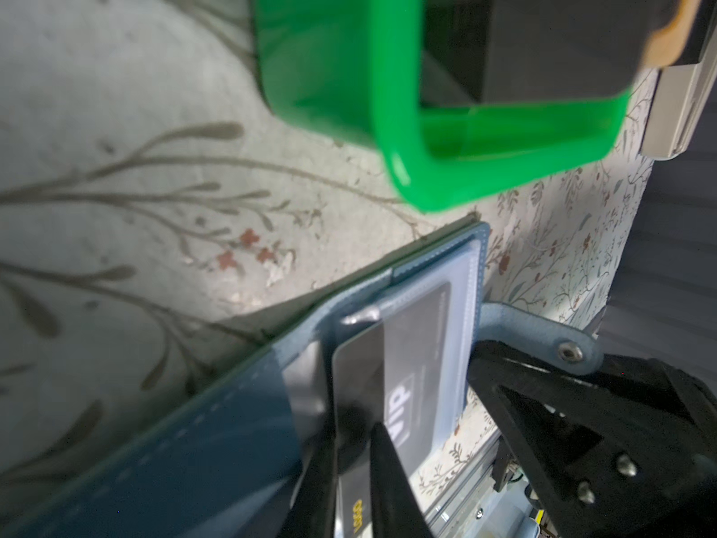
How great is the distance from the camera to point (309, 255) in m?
0.08

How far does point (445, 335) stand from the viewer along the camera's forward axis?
118 mm

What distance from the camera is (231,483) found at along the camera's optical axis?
6.5cm

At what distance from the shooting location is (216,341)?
0.07 m

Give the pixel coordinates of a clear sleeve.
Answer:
(463,298)

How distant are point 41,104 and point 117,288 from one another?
1.03 inches

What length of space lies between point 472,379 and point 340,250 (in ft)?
0.36

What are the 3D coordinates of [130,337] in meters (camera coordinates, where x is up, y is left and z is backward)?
(-0.012, 0.042, -0.054)

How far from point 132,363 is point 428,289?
8.1cm

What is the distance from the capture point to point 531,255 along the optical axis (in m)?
0.19

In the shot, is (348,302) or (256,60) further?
(348,302)

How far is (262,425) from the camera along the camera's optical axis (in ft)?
0.22

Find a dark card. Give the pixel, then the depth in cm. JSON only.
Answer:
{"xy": [407, 372], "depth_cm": 10.5}

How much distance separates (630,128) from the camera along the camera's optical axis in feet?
0.90

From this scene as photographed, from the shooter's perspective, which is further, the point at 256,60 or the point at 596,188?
the point at 596,188

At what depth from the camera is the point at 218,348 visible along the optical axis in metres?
0.07

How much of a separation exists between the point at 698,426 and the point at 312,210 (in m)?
0.17

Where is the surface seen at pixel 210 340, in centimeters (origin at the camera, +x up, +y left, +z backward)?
(-1.4, 3.2, -6.4)

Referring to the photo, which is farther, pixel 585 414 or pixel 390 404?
pixel 585 414
